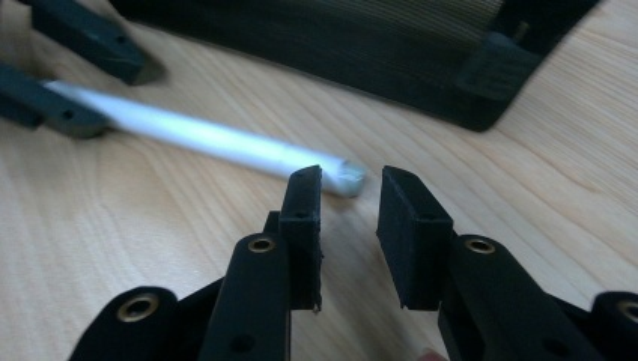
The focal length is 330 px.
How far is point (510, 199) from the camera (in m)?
0.117
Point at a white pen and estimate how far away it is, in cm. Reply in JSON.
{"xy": [240, 146], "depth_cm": 12.2}
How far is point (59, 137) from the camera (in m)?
0.139
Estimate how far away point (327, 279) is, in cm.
10.7
